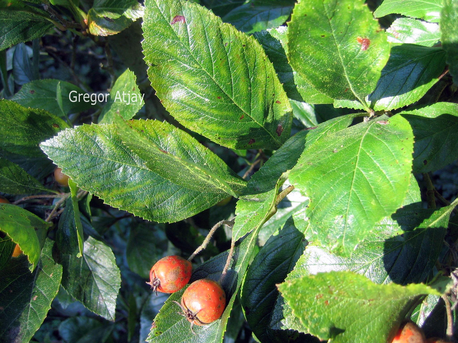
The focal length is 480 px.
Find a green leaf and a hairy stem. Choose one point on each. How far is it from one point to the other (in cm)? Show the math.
Green leaf: pixel (122, 175), depth ≈ 19.9 cm
Hairy stem: pixel (210, 237), depth ≈ 19.8 cm
Difference in the image plane ≈ 4.4 cm
Depth difference = 19.9 − 19.8 = 0.1 cm
Total distance = √(difference in the image plane² + depth difference²) = √(4.4² + 0.1²) = 4.4 cm
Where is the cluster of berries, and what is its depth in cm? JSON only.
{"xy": [194, 296], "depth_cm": 18.4}
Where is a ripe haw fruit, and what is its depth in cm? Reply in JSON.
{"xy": [203, 302], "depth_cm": 18.1}
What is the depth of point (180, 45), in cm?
18.2
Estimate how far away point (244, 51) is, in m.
0.184
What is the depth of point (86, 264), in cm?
26.8
